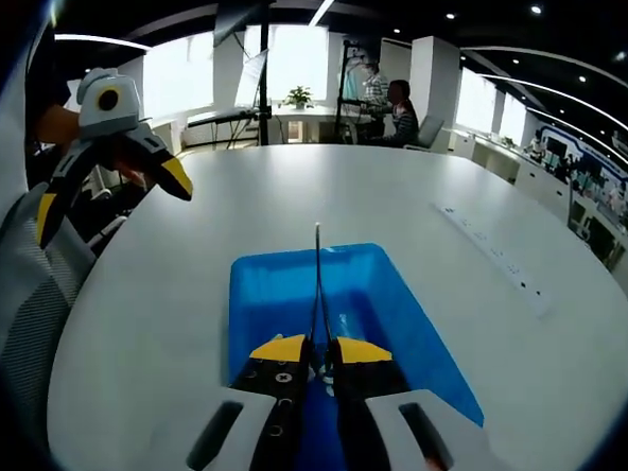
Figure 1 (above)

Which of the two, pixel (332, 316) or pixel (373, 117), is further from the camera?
pixel (373, 117)

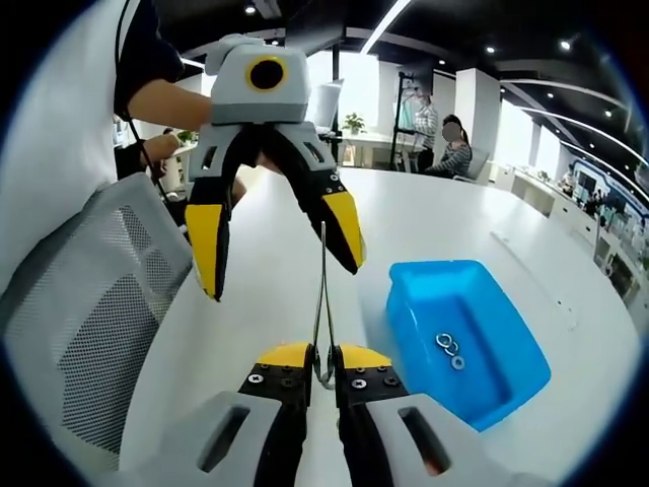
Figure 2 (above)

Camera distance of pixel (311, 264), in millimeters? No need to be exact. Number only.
279

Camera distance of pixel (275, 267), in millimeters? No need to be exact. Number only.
272

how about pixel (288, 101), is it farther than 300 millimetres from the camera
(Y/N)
N

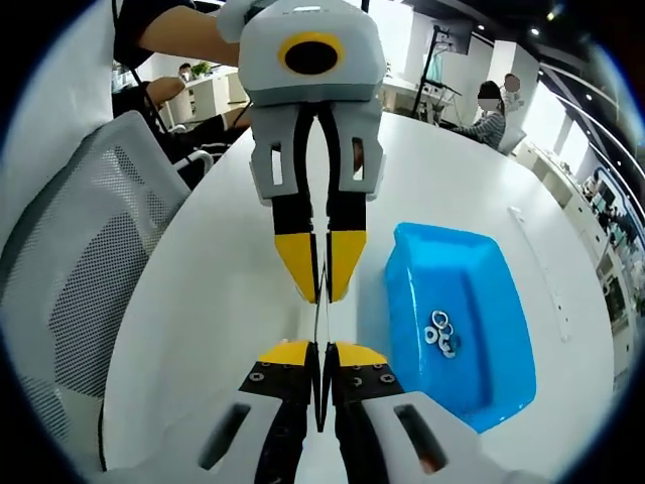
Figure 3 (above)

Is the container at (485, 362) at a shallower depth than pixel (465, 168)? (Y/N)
Y

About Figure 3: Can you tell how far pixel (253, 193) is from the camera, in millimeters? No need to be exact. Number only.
255

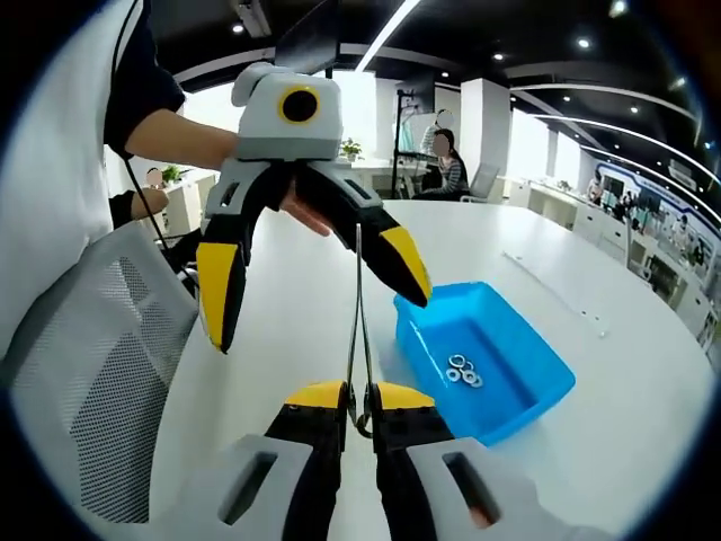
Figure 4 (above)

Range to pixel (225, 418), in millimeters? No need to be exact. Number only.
154

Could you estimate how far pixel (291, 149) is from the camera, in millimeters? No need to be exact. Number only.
144

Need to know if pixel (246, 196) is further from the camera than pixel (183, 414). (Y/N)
N

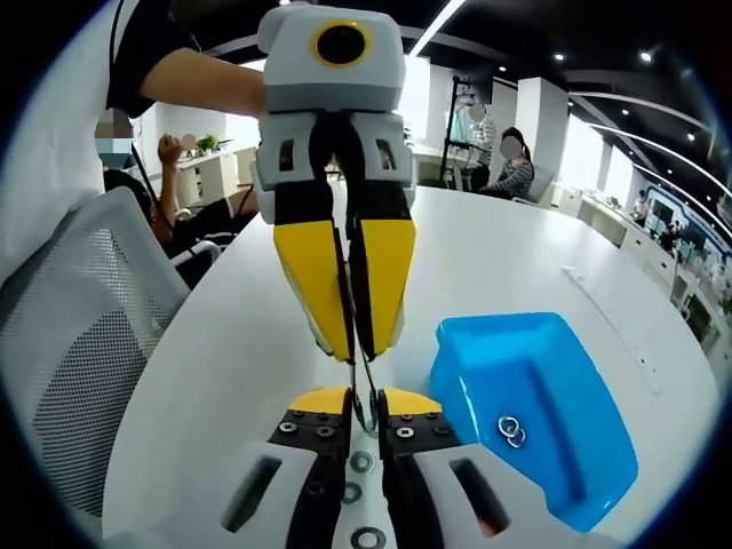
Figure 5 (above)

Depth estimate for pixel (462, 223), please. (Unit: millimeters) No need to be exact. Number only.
451

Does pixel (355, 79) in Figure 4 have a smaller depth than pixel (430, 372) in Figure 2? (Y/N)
N

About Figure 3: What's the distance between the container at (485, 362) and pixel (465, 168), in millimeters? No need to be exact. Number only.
419

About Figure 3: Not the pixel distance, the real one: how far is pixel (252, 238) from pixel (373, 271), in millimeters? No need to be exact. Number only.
124

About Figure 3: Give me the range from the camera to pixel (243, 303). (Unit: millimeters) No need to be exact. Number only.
164

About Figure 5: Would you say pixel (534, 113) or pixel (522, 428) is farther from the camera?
pixel (534, 113)

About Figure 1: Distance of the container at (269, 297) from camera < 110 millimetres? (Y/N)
N

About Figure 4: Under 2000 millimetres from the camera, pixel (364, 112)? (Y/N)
N

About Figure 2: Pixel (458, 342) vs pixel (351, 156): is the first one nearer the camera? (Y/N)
Y

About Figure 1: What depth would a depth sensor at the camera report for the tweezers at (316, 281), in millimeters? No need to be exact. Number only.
186

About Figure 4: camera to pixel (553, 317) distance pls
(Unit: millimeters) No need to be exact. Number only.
271

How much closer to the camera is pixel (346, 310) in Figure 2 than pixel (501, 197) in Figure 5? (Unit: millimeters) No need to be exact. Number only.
1552

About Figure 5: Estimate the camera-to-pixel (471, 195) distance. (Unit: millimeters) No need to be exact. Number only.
675

